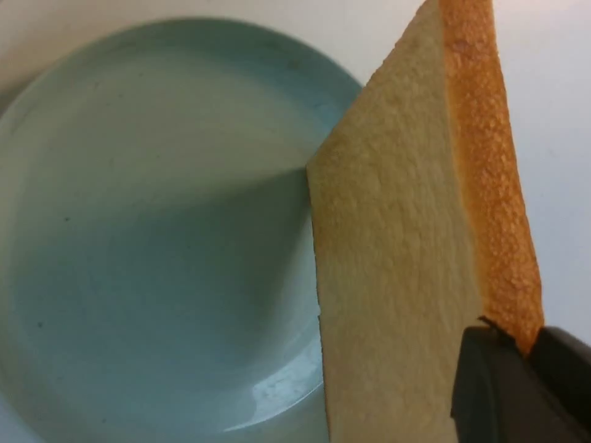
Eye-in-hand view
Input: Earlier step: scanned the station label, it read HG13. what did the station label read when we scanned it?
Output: The station label read HG13.
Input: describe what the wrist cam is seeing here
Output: A black gripper holds a flat tan slice with an orange-brown edge, like bread, next to a round pale blue-green plate on a light surface.
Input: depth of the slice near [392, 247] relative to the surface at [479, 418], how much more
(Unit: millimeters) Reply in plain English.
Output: Depth-wise, the slice near [392, 247] exceeds the surface at [479, 418] by 64 mm.
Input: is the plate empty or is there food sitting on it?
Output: empty
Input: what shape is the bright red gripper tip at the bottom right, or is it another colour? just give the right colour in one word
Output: Black
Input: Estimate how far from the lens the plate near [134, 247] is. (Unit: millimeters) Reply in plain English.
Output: As far as I can tell, the plate near [134, 247] is 214 mm from the camera.
